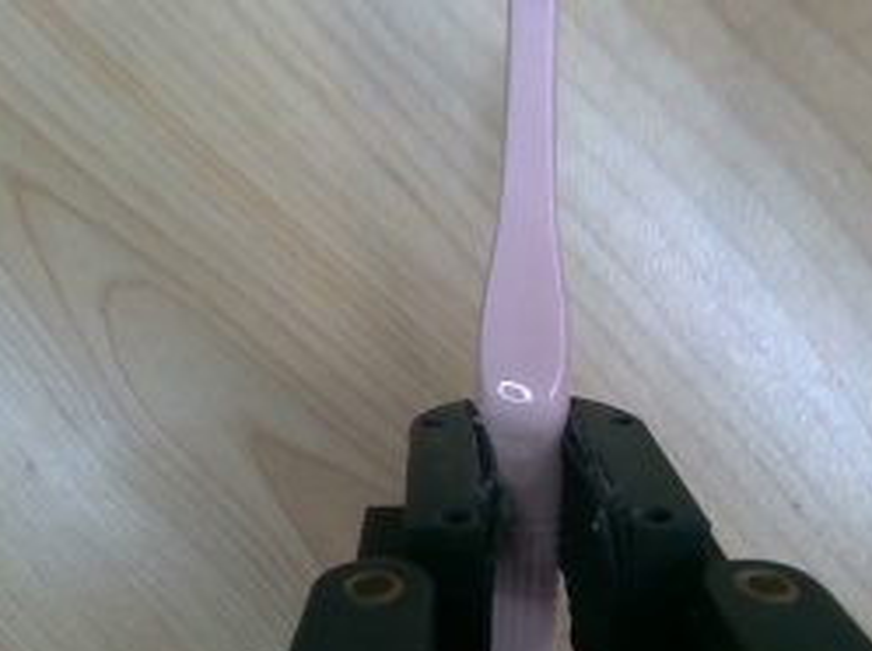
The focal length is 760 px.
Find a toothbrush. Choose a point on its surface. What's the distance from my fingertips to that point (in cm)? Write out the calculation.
Where the fingertips would meet: at (513, 477), depth ≈ 11.2 cm
Toothbrush: at (523, 320), depth ≈ 9.9 cm
Ahead = object depth - fingertip depth = 9.9 - 11.2 = -1.3 cm
Right of the fingertips ≈ 0.0 cm
Down from the fingertips ≈ -2.1 cm
Total distance = √(ahead² + right² + down²) = √((-1.3)² + 0.0² + (-2.1)²) = 2.5 cm
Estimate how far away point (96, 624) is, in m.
0.158
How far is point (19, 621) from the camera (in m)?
0.159
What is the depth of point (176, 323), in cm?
15.3
